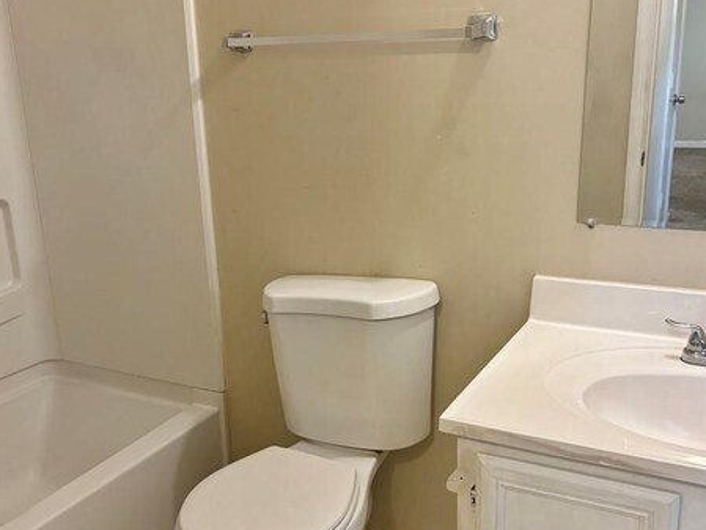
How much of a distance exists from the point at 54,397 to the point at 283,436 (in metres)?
0.80

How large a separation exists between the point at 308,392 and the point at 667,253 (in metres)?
0.86

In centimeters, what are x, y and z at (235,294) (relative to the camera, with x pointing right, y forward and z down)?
(-33, 214, 8)

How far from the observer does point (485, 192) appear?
1758 mm

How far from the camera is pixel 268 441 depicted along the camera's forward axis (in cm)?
221

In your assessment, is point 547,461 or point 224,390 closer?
point 547,461

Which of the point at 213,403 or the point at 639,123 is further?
the point at 213,403

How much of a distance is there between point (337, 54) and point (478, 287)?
631 millimetres

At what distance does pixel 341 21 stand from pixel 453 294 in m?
0.68

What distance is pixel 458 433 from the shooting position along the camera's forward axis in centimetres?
129

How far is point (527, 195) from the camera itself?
1.71m

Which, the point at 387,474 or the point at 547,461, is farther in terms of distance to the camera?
the point at 387,474

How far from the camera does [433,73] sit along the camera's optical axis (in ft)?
5.72

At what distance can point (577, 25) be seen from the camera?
62.4 inches

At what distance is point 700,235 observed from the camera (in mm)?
1567

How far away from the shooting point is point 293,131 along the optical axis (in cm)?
193

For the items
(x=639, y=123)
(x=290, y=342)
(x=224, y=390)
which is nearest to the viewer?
(x=639, y=123)

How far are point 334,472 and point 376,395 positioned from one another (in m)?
0.21

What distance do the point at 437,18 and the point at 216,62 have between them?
0.59 metres

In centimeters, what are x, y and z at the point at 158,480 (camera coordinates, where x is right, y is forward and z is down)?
(-52, 203, 57)

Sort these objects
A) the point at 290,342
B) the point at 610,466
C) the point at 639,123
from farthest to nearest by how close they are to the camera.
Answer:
the point at 290,342
the point at 639,123
the point at 610,466

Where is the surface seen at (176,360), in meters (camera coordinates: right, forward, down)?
(-0.51, 2.25, 0.28)

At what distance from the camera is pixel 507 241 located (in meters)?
1.76
